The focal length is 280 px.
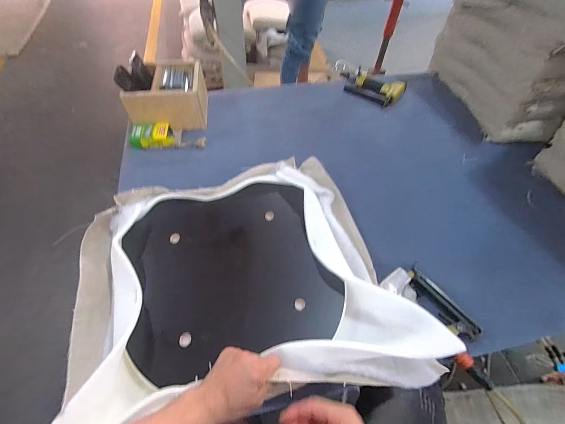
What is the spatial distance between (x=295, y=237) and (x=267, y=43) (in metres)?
1.961

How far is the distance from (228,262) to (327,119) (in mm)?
644

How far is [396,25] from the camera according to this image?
1.552 meters

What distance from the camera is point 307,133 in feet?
3.138

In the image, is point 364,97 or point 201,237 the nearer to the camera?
point 201,237

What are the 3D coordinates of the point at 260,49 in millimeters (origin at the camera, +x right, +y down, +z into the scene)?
(-165, -1220, 2118)

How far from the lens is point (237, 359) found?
1.412 feet

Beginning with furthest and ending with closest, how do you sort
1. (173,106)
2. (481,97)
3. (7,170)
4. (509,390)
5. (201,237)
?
(7,170)
(509,390)
(481,97)
(173,106)
(201,237)

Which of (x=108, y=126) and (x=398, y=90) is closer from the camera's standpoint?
(x=398, y=90)

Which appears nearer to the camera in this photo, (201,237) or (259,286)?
(259,286)

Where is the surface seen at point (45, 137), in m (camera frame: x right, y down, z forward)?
(-1.545, -0.487, 1.840)

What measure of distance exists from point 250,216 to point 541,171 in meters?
0.874

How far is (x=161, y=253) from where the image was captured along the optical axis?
2.005 ft

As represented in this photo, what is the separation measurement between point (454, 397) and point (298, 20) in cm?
175.7

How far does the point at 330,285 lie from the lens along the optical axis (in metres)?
0.572

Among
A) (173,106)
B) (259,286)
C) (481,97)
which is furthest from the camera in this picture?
(481,97)

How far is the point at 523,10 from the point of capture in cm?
75.9

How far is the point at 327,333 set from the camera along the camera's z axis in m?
0.521

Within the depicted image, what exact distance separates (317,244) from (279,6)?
100.54 inches

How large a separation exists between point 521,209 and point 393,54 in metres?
1.292

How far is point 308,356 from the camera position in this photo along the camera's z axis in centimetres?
46.8

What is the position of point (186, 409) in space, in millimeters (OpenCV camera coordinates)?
(-129, 265, 377)

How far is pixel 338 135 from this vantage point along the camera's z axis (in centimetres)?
95.2
